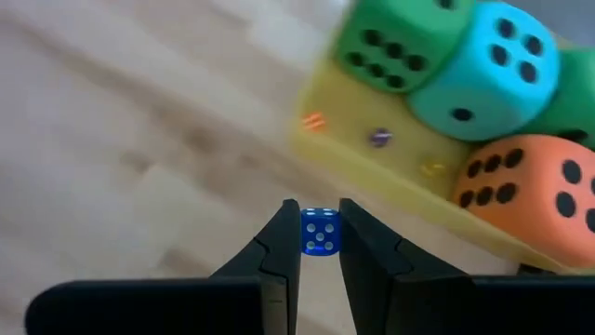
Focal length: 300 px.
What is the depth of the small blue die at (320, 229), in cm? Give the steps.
Real size ≈ 1.6 cm
Edges: (320, 208), (321, 256)
Size in the image = √((321 - 320)² + (256 - 208)²) = 48 px
Distance = focal length × real size / size in the image = 300 × 1.6 / 48 = 10.0 cm
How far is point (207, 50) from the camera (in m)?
0.256
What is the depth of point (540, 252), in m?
0.211
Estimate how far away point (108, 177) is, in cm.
22.0
